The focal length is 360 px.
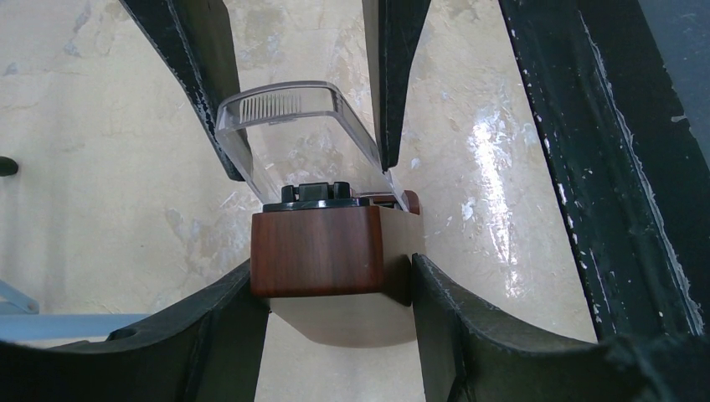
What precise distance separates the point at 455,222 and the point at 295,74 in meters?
0.207

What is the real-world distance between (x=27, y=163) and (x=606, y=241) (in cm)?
53.6

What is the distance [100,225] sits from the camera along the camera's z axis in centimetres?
33.1

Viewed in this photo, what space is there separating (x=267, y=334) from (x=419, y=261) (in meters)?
0.203

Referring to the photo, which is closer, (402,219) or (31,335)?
(402,219)

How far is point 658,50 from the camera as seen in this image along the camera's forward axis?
30.6 centimetres

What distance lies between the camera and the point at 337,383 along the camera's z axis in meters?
0.274

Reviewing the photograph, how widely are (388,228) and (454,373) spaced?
0.150 feet

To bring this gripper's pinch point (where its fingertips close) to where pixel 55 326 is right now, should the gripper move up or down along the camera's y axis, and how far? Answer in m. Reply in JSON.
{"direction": "down", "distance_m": 0.043}

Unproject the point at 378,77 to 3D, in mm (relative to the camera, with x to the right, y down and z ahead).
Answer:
(5, -40, 113)

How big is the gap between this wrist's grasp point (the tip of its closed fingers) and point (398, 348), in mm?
159

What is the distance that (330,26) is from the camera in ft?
1.183

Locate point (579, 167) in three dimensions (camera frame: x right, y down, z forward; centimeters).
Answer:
(18.0, -3.0, 29.3)

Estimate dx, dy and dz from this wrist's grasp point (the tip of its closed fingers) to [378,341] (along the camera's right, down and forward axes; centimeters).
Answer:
(1.7, 4.1, 2.4)

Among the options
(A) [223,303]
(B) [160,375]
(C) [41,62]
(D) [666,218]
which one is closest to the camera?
(B) [160,375]

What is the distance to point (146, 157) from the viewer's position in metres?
0.344

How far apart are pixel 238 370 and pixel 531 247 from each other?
25.0cm

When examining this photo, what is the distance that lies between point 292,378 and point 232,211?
0.149m

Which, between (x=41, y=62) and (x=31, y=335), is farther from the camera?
(x=41, y=62)

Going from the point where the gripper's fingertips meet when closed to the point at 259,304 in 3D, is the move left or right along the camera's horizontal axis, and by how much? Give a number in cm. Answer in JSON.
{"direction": "left", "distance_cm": 2.6}

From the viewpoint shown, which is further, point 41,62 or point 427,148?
point 41,62

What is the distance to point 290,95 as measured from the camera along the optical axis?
10.3 cm

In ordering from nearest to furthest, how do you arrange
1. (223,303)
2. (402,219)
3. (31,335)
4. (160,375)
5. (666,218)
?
(160,375) → (223,303) → (402,219) → (31,335) → (666,218)

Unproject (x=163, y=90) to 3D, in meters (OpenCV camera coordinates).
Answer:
(-0.200, -0.115, 0.362)

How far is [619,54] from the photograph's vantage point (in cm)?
31.0

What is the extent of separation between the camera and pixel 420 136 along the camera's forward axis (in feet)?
1.047

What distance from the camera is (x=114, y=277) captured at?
31.6cm
